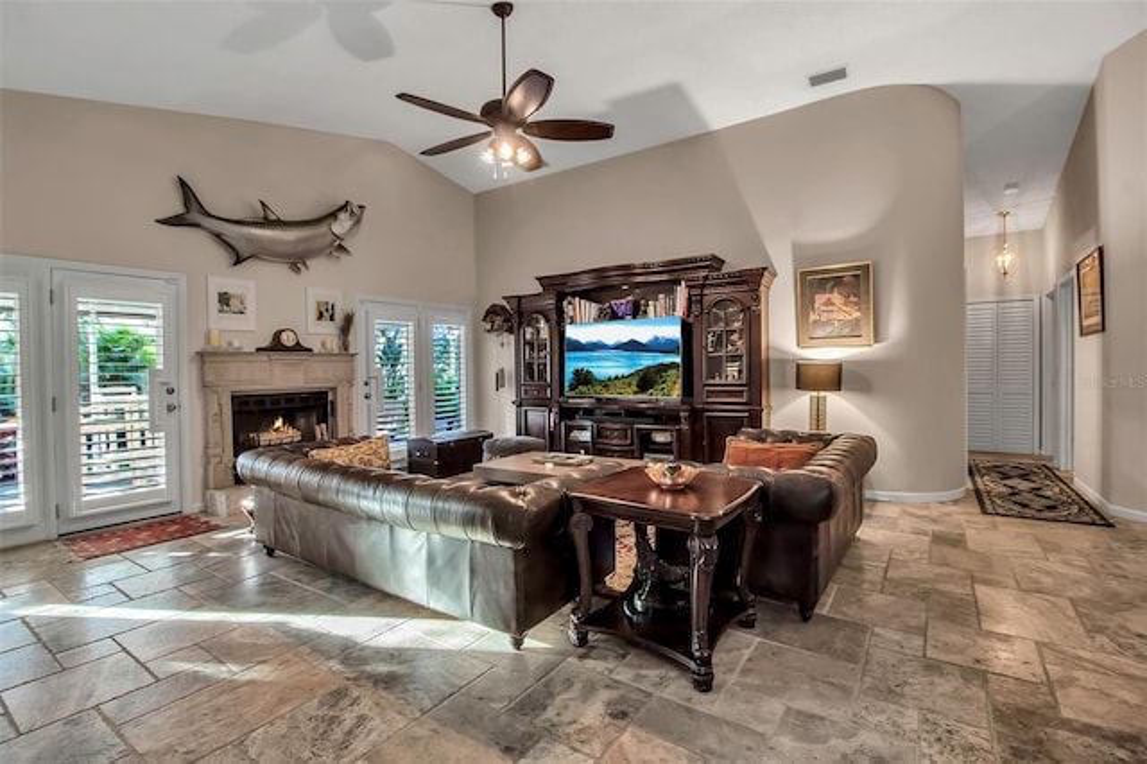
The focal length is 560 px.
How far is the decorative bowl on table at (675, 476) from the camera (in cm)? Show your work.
Edge pixels: (644, 470), (700, 470)
Real size ≈ 26.0 cm
Size in the image = 700 - 644 = 56 px
Distance from the camera = focal length × real size / size in the image = 560 × 26.0 / 56 = 260.0 cm
